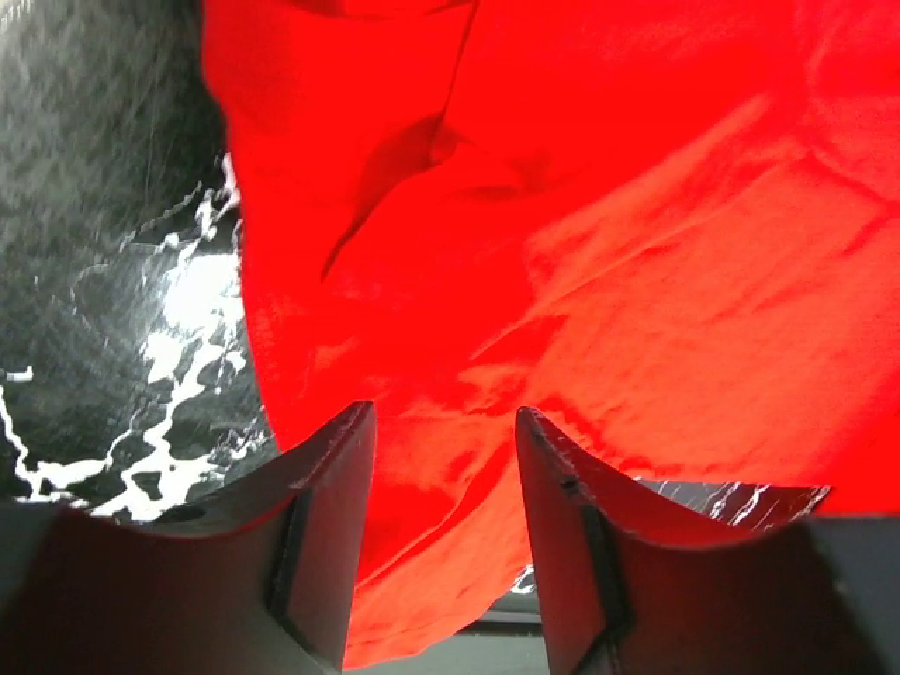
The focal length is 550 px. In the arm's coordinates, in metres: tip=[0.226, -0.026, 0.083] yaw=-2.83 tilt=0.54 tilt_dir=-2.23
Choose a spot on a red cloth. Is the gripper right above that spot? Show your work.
Red cloth: at (613, 217)
Where the gripper would land: (362, 300)
Error right in the picture ≈ 0.113 m
Error up in the picture ≈ 0.016 m
Picture right, in the arm's axes = (cos(yaw), sin(yaw)) = (cos(-2.83), sin(-2.83)) = (-0.952, -0.307)
Picture up, in the arm's axes = (-sin(yaw), cos(yaw)) = (0.307, -0.952)
Move = error right · picture right + error up · picture up = 0.113 · (-0.952, -0.307) + 0.016 · (0.307, -0.952) = (-0.103, -0.050) m
Target = tip + move = (0.226, -0.026) + (-0.103, -0.050) = (0.123, -0.076) m
Distance to move = √((-0.103)² + (-0.050)²) = 0.114 m
Lined up (within 0.02 m)? 0.114 ≥ 0.02, so no
